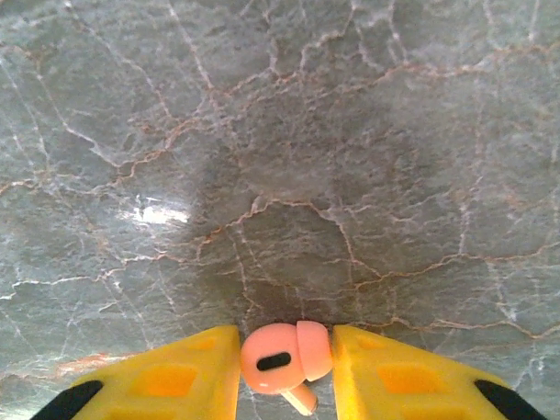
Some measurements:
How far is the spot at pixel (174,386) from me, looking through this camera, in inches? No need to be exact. 3 inches
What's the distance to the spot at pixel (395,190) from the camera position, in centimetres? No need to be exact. 7 centimetres
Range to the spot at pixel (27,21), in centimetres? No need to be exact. 6 centimetres
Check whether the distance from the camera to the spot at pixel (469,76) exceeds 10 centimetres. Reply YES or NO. NO
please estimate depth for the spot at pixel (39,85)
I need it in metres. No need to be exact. 0.07 metres
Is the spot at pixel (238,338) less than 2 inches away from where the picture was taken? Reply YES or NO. NO
